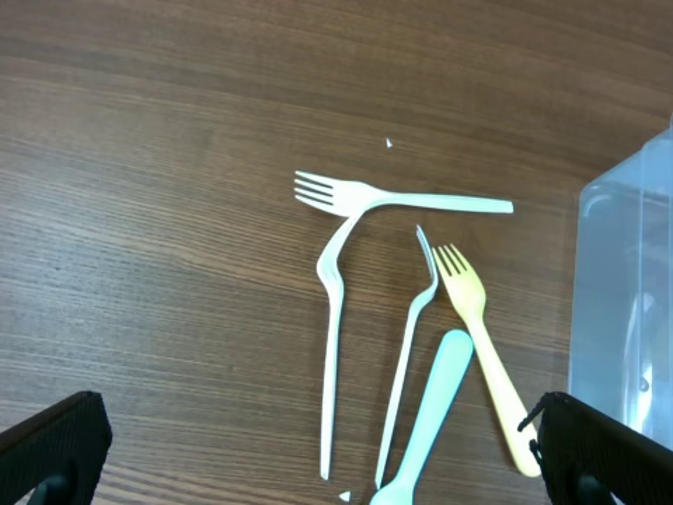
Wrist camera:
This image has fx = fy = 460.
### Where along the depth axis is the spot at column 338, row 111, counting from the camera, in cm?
I'd estimate 34.5 cm.

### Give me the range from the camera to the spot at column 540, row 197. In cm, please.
Depth: 35.2 cm.

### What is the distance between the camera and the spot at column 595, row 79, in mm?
I'd say 393 mm.

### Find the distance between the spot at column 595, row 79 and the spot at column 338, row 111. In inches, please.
It's about 9.1 in.

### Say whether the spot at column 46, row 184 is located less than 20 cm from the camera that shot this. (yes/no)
No

